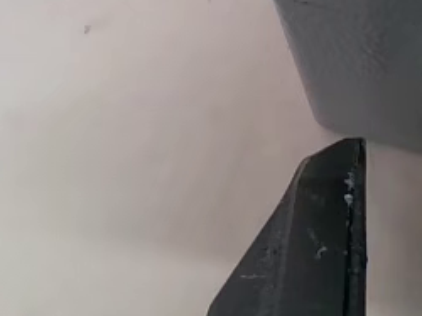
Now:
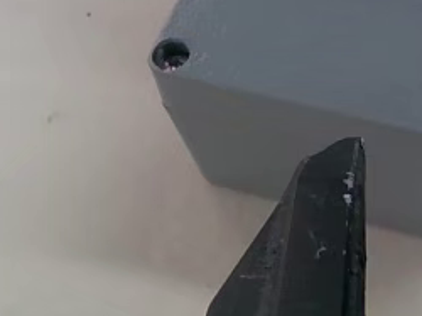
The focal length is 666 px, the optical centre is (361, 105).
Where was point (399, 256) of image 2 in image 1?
out of view
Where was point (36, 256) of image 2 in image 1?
[70, 234]
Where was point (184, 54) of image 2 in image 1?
out of view
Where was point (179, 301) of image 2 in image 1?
hidden
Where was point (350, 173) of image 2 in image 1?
on the gripper
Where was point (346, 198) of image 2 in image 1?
on the gripper
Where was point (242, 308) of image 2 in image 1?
on the gripper
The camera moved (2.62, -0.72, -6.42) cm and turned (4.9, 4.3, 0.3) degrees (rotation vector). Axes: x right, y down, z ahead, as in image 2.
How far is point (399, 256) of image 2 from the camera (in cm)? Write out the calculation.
Match in image 1: out of view, so can't triangulate
Depth by eye ≈ 17.2 cm
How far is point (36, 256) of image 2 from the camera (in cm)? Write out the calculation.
Match in image 1: (70, 234)
Lens distortion: small
Without the rotation = (70, 234) rotated by (-4.9, -4.3, -0.3) degrees = (2, 302)
Parallax in y = 302 − 256 = 46 px
Pixels from centre = 302 − 105 = 197 px
Depth = (focal length × move down − pixels from centre × move ahead) ÷ parallax = (666 × (-0.72) − 197 × (-6.42)) ÷ 46 = (-479.52 − (-1264.74)) ÷ 46 = 785.22 ÷ 46 = 17.1 cm
